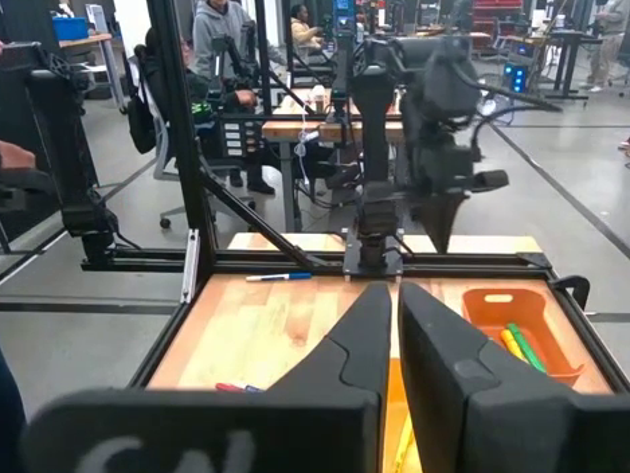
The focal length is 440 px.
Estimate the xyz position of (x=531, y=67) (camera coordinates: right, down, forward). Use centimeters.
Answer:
(245.1, -191.2, 474.3)

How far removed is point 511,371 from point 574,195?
3503 mm

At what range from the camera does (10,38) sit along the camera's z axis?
2626 mm

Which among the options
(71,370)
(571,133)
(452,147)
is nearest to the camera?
(452,147)

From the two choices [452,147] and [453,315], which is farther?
[452,147]

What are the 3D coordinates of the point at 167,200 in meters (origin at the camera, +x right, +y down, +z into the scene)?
(-1.051, -0.255, 3.235)

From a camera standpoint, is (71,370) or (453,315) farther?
(71,370)

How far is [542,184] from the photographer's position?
321.1cm

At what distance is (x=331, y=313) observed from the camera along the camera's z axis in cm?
80.6

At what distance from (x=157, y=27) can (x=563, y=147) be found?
4.23m

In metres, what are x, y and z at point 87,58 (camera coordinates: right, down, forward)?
(-2.535, -1.999, 5.111)

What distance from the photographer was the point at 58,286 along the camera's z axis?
2.43 meters

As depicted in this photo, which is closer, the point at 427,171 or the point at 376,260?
the point at 427,171

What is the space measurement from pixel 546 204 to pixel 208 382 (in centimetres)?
286.7

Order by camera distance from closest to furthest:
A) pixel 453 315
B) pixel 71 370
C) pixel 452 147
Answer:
pixel 453 315 < pixel 452 147 < pixel 71 370

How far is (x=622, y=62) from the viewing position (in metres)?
5.01

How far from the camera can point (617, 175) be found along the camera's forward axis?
3330mm

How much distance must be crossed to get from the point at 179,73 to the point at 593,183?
11.248ft

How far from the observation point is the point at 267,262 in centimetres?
93.1

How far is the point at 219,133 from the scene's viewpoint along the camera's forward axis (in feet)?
7.10

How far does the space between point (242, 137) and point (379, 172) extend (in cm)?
148.0

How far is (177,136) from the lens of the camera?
2.590ft

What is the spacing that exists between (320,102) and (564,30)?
12.922 ft
